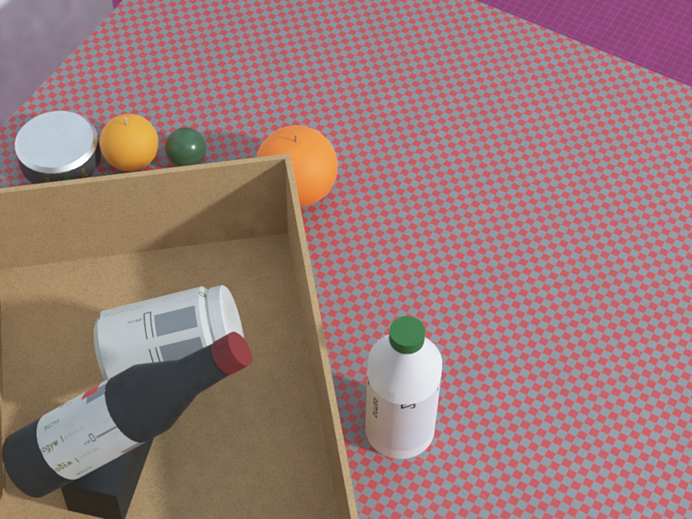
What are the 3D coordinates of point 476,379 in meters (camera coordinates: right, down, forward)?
(0.124, 0.113, 1.358)

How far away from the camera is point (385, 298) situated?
1412 mm

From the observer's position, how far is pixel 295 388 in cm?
134.7

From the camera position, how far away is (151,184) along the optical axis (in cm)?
135.9

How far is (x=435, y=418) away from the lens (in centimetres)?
129.0

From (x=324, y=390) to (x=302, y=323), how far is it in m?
0.159

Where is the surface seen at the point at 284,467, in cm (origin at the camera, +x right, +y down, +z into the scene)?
(-5.6, 18.8, 129.9)

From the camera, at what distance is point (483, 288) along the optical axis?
4.659 ft

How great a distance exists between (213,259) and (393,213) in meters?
0.193

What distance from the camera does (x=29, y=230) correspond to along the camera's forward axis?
1.383 metres

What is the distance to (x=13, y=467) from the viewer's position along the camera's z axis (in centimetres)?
119.0

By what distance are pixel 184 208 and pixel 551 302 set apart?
14.61 inches

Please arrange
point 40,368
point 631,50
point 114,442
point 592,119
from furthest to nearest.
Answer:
point 631,50 > point 592,119 > point 40,368 > point 114,442

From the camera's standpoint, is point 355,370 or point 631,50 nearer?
point 355,370

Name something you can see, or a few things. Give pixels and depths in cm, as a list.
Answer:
- can (58, 148): 147.7 cm

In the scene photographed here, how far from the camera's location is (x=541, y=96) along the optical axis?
1.572 meters

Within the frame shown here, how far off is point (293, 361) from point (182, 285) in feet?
0.463

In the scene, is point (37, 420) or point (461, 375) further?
point (461, 375)
